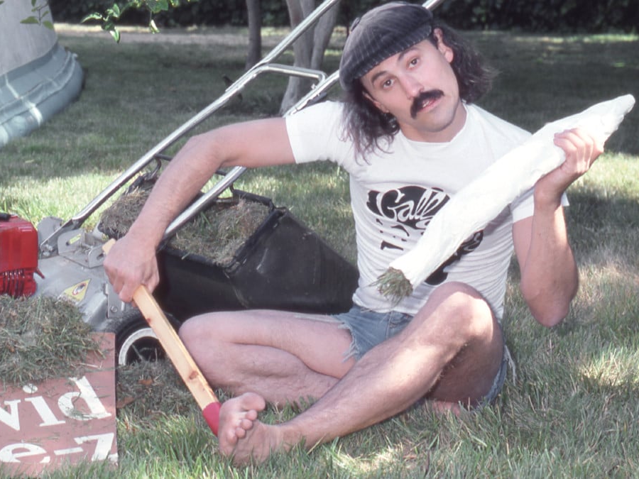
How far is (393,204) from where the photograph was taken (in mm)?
2592

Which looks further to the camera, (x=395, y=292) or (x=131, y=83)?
(x=131, y=83)

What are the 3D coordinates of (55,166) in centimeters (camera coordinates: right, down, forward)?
(-157, -43, 593)

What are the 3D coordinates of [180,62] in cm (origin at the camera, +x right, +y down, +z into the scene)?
(-182, -233, 1310)

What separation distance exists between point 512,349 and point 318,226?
5.17ft

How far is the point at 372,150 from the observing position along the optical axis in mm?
2570

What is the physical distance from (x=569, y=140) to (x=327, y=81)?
1058 millimetres

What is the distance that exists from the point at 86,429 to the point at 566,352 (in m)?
1.43

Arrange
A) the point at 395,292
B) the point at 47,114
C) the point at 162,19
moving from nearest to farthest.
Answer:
1. the point at 395,292
2. the point at 47,114
3. the point at 162,19

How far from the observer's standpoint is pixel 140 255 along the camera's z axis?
257 cm

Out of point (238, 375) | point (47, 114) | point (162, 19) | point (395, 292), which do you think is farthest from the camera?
point (162, 19)

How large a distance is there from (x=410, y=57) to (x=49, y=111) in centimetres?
630

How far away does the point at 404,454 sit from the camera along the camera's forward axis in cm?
239

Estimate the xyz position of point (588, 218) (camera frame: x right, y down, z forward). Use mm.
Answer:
(1269, -100, 4650)

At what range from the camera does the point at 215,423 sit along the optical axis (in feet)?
7.61

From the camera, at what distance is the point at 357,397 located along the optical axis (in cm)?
236

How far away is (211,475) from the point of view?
7.30 feet

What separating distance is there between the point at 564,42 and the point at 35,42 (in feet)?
33.9

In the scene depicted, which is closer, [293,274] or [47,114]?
[293,274]

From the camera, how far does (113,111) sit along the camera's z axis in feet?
28.0

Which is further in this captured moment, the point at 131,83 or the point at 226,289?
the point at 131,83

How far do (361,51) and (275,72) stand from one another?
2.94ft

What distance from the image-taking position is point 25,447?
2.36 m
